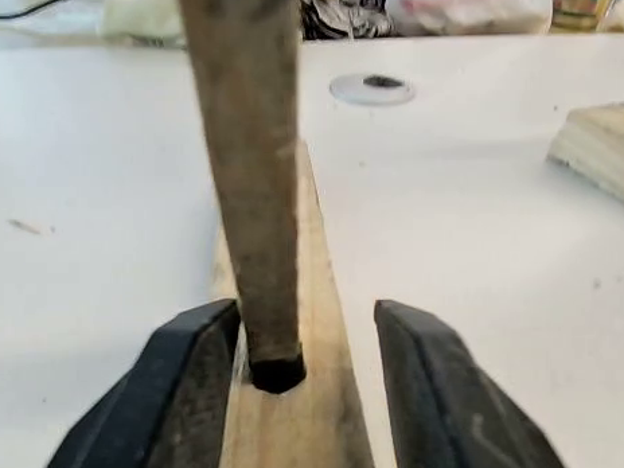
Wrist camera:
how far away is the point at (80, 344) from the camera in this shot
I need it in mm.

approximately 121 mm

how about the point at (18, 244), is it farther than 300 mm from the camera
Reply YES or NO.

NO

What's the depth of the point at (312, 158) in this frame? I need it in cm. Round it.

approximately 22 cm

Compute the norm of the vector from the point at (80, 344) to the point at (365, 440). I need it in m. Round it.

approximately 0.09 m

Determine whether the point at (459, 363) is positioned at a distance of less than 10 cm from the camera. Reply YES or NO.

YES

